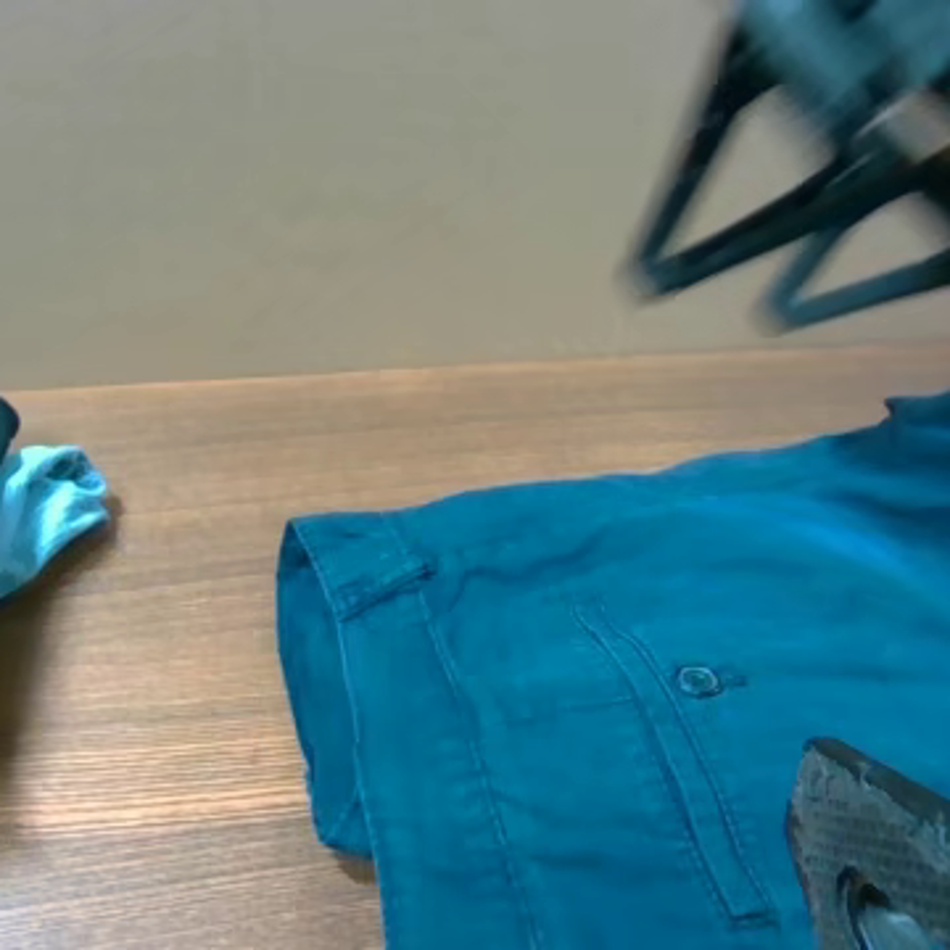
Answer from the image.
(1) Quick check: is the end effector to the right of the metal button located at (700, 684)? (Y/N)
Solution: N.
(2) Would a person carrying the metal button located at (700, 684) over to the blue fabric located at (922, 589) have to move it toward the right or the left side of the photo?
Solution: right
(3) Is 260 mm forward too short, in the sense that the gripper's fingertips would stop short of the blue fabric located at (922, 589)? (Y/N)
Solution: N.
